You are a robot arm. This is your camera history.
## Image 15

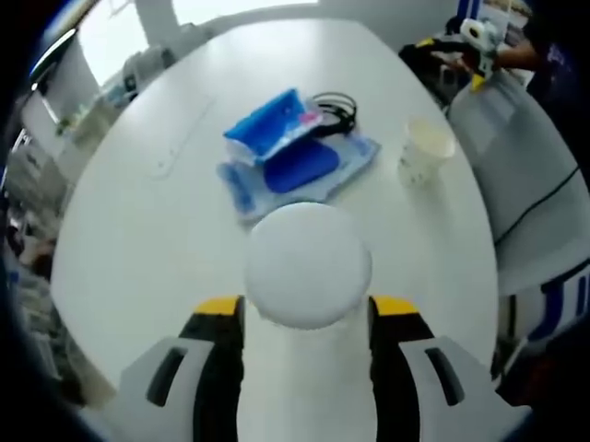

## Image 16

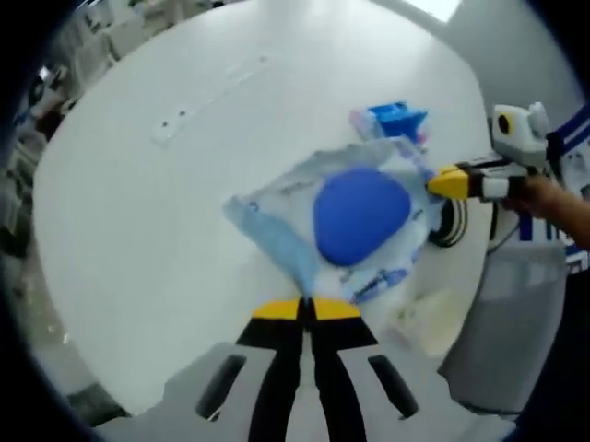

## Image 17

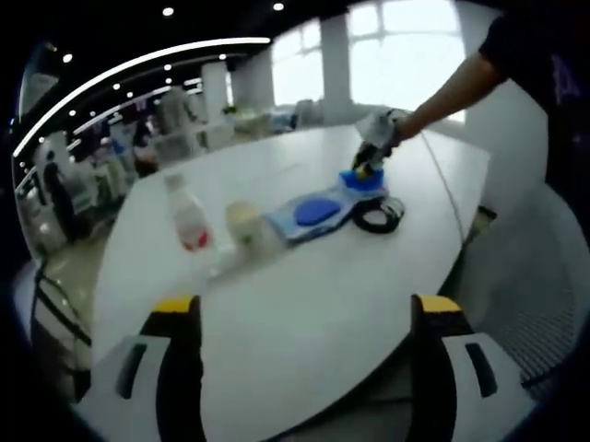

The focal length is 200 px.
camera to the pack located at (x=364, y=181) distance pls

49.3 centimeters

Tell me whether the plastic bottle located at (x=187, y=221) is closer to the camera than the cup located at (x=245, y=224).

yes

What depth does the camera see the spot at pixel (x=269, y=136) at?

305.5 centimeters

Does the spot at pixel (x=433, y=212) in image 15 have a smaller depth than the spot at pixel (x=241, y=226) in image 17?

yes

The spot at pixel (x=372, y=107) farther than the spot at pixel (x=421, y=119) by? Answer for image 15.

13.5 centimeters

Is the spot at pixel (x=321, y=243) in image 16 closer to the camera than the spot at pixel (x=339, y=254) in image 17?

yes

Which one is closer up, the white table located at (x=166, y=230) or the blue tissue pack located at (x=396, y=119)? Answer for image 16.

the white table

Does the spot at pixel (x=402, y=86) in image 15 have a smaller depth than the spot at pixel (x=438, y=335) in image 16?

no

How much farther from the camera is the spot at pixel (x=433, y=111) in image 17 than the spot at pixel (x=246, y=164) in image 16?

5.8 centimeters

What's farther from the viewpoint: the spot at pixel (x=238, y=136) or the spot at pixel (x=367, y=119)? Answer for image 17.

the spot at pixel (x=238, y=136)

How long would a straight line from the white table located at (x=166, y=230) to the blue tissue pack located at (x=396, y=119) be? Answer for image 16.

35.2 centimeters

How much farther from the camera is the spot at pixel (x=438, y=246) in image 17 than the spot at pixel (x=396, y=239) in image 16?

13.4 centimeters

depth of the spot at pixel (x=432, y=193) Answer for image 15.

25.0 centimeters

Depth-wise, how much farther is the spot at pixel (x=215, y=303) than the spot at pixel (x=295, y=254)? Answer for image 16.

6.6 centimeters

